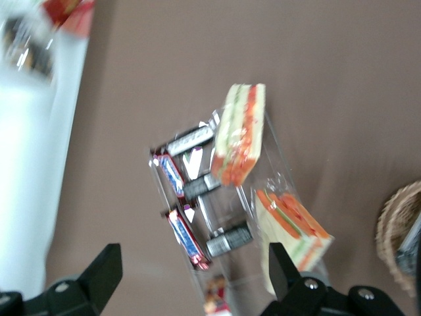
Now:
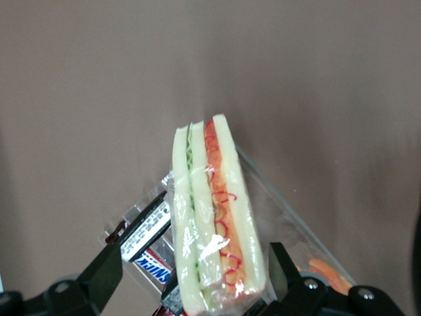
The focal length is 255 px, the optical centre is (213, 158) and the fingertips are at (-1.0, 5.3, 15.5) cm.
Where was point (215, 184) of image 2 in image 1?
[248, 113]
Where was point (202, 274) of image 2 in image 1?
[230, 141]
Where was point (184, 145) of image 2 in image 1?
[235, 92]
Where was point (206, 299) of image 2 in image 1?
[228, 152]
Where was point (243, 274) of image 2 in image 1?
[250, 147]
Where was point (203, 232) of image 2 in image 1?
[235, 127]
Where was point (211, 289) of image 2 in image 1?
[232, 149]
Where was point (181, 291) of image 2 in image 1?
[218, 148]
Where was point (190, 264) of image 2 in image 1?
[225, 138]
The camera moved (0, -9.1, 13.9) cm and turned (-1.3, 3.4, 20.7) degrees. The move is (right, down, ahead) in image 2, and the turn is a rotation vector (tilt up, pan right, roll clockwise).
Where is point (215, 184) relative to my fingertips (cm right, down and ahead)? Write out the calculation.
In image 1: (248, 113)
Lens distortion: small
Without the rotation = (248, 113) rotated by (1.3, -3.4, -20.7) degrees = (214, 101)
Parallax in y = 101 − 184 = -83 px
Pixels from centre = 101 − 158 = -57 px
Depth = (focal length × move down − pixels from centre × move ahead) ÷ parallax = (255 × (-9.1) − (-57) × 13.9) ÷ (-83) = (-2320.5 − (-792.3)) ÷ (-83) = -1528.2 ÷ (-83) = 18.4 cm
Right of the camera = (x − centre x) × depth ÷ focal length = (215 − 213) × 18.4 ÷ 255 = 0.1 cm
Down from the camera = (y − centre y) × depth ÷ focal length = (184 − 158) × 18.4 ÷ 255 = 1.9 cm
From the fingertips = (right, down, depth) − fingertips = (0.1, 1.9, 18.4) − (-1.0, 5.3, 15.5) = (1.1, -3.4, 2.9) cm
Between the fingers? no
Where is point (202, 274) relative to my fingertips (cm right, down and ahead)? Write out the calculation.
In image 1: (230, 141)
Lens distortion: small
Without the rotation = (230, 141) rotated by (1.3, -3.4, -20.7) degrees = (207, 133)
Parallax in y = 133 − 274 = -141 px
Pixels from centre = 133 − 158 = -25 px
Depth = (focal length × move down − pixels from centre × move ahead) ÷ parallax = (255 × (-9.1) − (-25) × 13.9) ÷ (-141) = (-2320.5 − (-347.5)) ÷ (-141) = -1973 ÷ (-141) = 14.0 cm
Right of the camera = (x − centre x) × depth ÷ focal length = (202 − 213) × 14.0 ÷ 255 = -0.6 cm
Down from the camera = (y − centre y) × depth ÷ focal length = (274 − 158) × 14.0 ÷ 255 = 6.4 cm
From the fingertips = (right, down, depth) − fingertips = (-0.6, 6.4, 14.0) − (-1.0, 5.3, 15.5) = (0.4, 1.1, -1.5) cm
Between the fingers? yes
